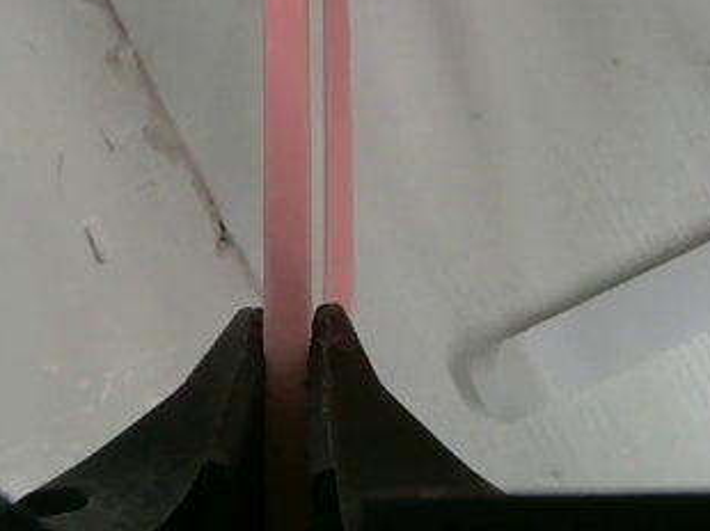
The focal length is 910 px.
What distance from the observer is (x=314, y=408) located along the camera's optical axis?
10.1 centimetres

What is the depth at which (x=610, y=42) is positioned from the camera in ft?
1.21

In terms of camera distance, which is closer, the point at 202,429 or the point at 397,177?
the point at 202,429

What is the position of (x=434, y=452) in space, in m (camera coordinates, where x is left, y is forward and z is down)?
(-0.007, 0.088, 0.018)

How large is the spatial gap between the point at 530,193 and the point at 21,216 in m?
0.22

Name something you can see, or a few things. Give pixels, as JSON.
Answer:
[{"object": "hanger", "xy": [285, 111]}]

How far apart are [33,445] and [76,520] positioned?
35.9 cm

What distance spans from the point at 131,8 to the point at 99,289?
12.6 cm

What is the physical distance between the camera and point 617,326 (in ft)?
1.17

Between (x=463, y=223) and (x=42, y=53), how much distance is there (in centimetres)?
20.2

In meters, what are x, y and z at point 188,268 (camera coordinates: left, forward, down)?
(0.072, 0.389, 0.001)

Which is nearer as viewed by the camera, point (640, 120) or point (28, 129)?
point (640, 120)

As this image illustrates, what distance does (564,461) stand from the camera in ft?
1.21

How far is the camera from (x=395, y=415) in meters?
0.10

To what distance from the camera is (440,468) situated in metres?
0.08

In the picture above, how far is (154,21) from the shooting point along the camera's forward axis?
0.39 metres

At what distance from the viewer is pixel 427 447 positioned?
0.293 feet

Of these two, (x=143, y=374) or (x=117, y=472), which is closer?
(x=117, y=472)
